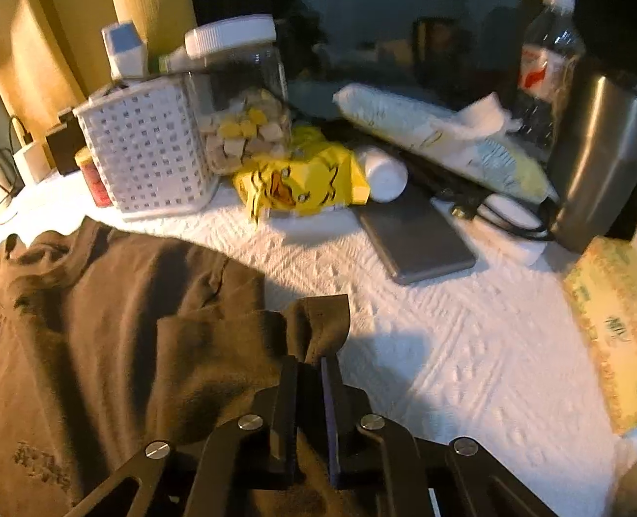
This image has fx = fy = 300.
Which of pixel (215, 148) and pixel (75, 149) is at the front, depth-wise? pixel (215, 148)
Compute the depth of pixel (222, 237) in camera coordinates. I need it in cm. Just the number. 20.8
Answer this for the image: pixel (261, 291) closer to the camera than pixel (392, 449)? no
